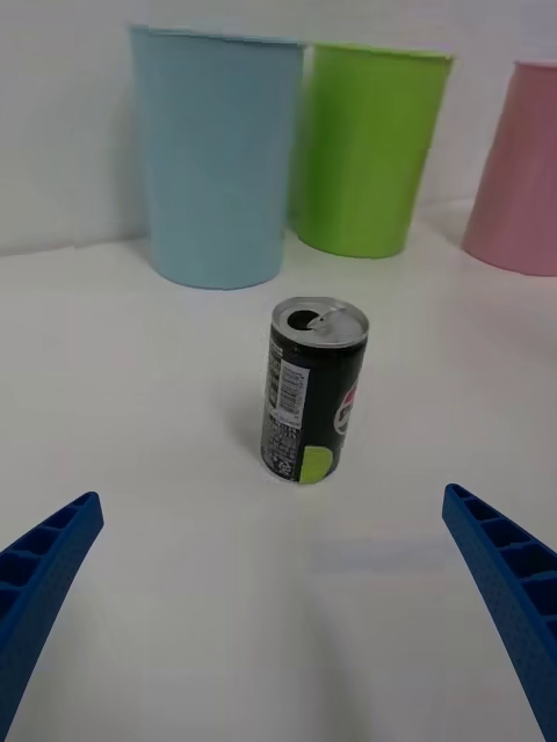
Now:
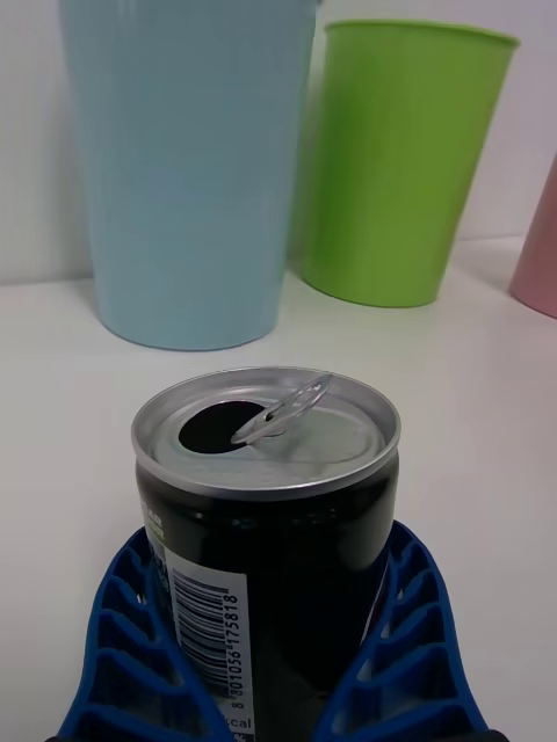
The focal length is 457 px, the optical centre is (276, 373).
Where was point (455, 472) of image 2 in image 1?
[391, 357]
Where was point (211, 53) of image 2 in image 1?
[238, 92]
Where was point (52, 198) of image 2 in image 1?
[113, 178]
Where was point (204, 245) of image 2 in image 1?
[232, 214]
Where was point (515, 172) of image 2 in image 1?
[480, 142]
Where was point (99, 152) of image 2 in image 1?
[162, 153]
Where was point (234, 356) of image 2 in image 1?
[251, 292]
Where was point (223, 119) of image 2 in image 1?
[245, 132]
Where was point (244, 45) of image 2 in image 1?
[258, 85]
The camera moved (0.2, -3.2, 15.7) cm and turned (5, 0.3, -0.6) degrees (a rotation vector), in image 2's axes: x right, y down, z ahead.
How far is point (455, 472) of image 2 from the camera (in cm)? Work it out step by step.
Same point in image 1: (391, 357)
Lens distortion: small
Without the rotation = (391, 357) rotated by (-5, -0.3, 0.6) degrees = (389, 398)
Shift in y = 398 − 472 = -74 px
Pixels from centre = 398 − 373 = 25 px
Depth = (focal length × move down − pixels from centre × move ahead) ÷ shift = (457 × (-3.2) − 25 × 15.7) ÷ (-74) = (-1462.4 − 392.5) ÷ (-74) = -1854.9 ÷ (-74) = 25.1 cm
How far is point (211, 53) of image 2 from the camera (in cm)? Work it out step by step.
Same point in image 1: (238, 92)
Lens distortion: small
Without the rotation = (238, 92) rotated by (-5, -0.3, 0.6) degrees = (240, 144)
Shift in y = 144 − 53 = 91 px
Pixels from centre = 144 − 373 = -229 px
Depth = (focal length × move down − pixels from centre × move ahead) ÷ shift = (457 × (-3.2) − (-229) × 15.7) ÷ 91 = (-1462.4 − (-3595.3)) ÷ 91 = 2132.9 ÷ 91 = 23.4 cm
